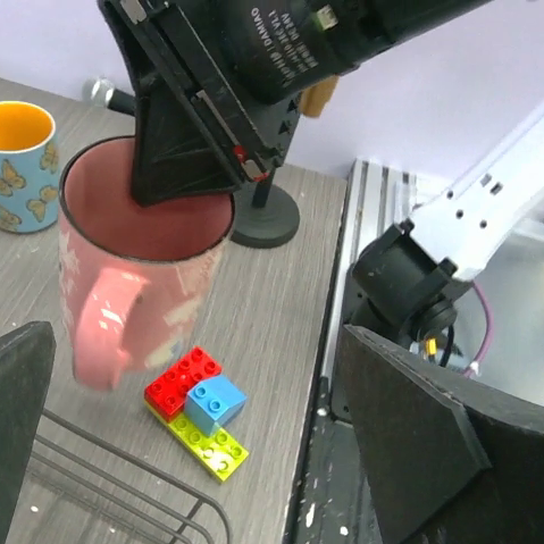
Question: How much do the fingers need to go left or right to get in line with the speckled pink mug, in m?
Answer: Left: 0.011 meters

Question: depth from camera for the speckled pink mug
(Unit: m)
Answer: 0.219 meters

